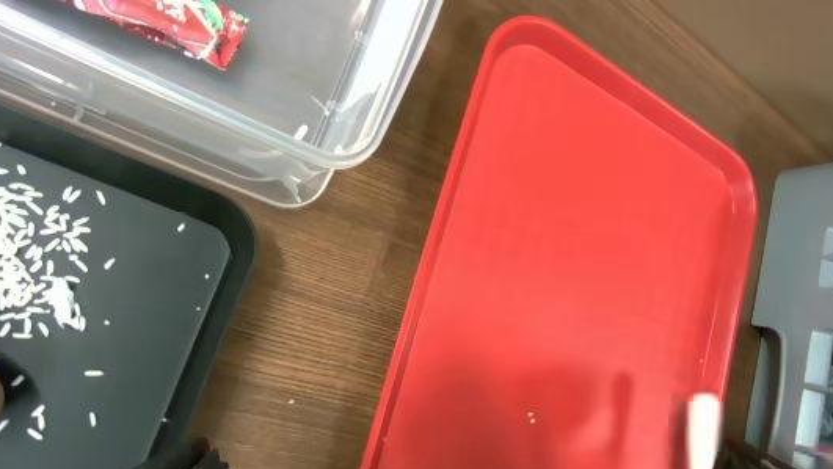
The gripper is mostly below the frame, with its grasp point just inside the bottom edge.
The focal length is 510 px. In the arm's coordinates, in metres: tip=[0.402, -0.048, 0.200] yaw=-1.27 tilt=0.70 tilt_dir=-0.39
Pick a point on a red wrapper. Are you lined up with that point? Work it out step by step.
Red wrapper: at (196, 25)
Spot straight below the gripper: (286, 364)
Error right in the image ≈ -0.052 m
Error up in the image ≈ 0.170 m
Image right, in the arm's axes = (cos(yaw), sin(yaw)) = (cos(-1.27), sin(-1.27)) = (0.296, -0.955)
Image up, in the arm's axes = (-sin(yaw), cos(yaw)) = (0.955, 0.296)
Move = error right × image right + error up × image up = -0.052 × (0.296, -0.955) + 0.170 × (0.955, 0.296) = (0.147, 0.100) m
Target = tip + move = (0.402, -0.048) + (0.147, 0.100) = (0.549, 0.052) m
Distance to move = √(0.147² + 0.100²) = 0.178 m
Lined up (within 0.02 m)? 0.178 ≥ 0.02, so no
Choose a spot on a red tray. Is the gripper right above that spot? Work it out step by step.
Red tray: at (573, 312)
Spot straight below the gripper: (286, 364)
Error right in the image ≈ 0.200 m
Error up in the image ≈ 0.031 m
Image right, in the arm's axes = (cos(yaw), sin(yaw)) = (cos(-1.27), sin(-1.27)) = (0.296, -0.955)
Image up, in the arm's axes = (-sin(yaw), cos(yaw)) = (0.955, 0.296)
Move = error right × image right + error up × image up = 0.200 × (0.296, -0.955) + 0.031 × (0.955, 0.296) = (0.089, -0.182) m
Target = tip + move = (0.402, -0.048) + (0.089, -0.182) = (0.491, -0.230) m
Distance to move = √(0.089² + (-0.182)²) = 0.203 m
Lined up (within 0.02 m)? 0.203 ≥ 0.02, so no
